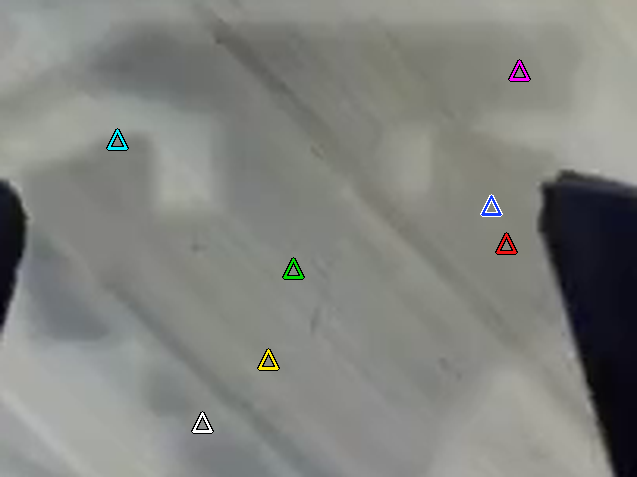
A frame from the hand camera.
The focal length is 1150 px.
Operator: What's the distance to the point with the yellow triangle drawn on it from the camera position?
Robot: 42.6 cm
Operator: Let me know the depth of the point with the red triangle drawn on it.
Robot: 43.1 cm
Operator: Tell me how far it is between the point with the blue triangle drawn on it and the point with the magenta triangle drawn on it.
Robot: 5.1 cm
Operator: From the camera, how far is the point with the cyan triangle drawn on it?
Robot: 40.1 cm
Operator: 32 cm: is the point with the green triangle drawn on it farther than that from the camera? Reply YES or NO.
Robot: YES
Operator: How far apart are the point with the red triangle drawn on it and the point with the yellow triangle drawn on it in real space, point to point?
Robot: 9.8 cm
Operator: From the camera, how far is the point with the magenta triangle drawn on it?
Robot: 41.7 cm
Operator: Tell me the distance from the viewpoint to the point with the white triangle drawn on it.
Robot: 42.8 cm
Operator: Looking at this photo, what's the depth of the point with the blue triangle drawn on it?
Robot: 42.7 cm
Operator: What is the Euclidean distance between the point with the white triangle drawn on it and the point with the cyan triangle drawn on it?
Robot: 10.9 cm
